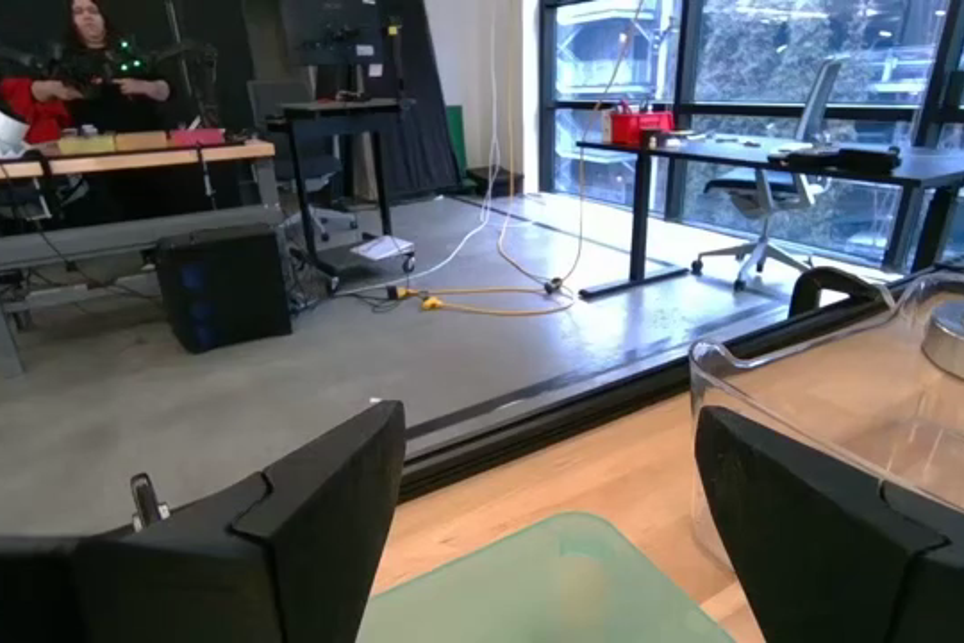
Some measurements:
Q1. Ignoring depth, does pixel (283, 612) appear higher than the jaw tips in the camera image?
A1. no

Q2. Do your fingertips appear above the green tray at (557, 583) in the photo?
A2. yes

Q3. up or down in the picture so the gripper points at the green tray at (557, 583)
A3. down

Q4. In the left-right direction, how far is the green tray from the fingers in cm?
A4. right: 1.4

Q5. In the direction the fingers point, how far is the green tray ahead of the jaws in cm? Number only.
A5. 7.8

